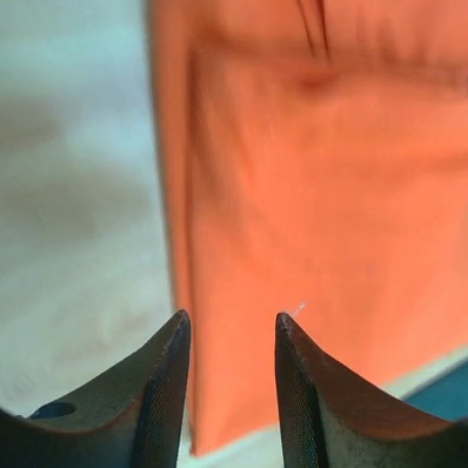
[request] Please report the distance between the lens and the orange cloth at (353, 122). Give it in cm. Leave out the unit.
[reply] 20.2
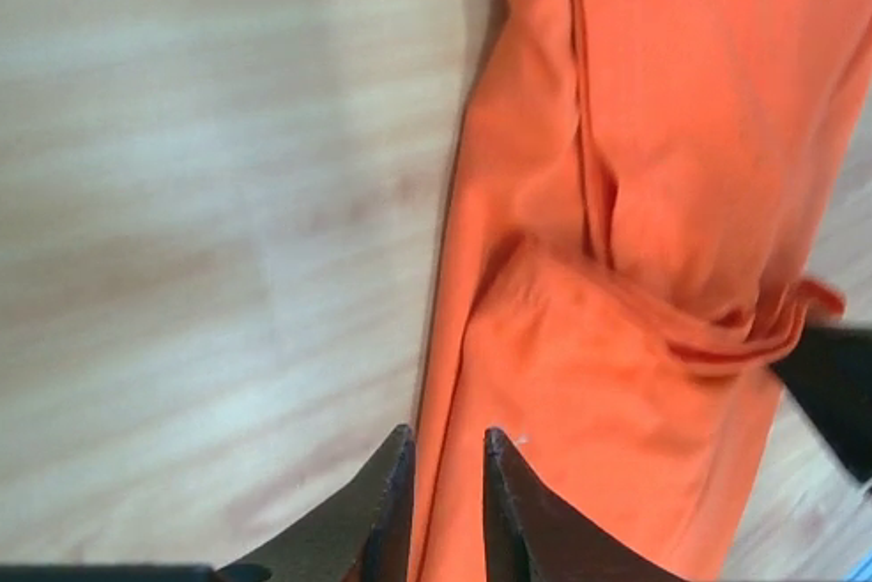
[request] Please report the distance between the lens and the orange cloth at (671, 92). Give it in cm. Leave out the unit.
[reply] 22.3
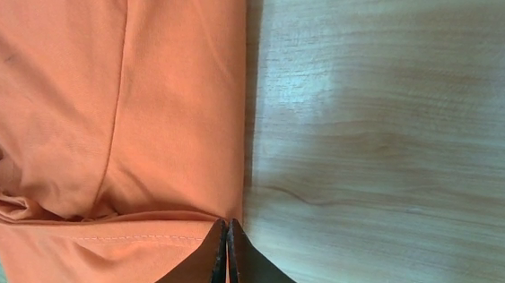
[request] Please report the distance between the lens and the orange cloth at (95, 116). Give it in cm. Leave out the unit.
[reply] 14.7
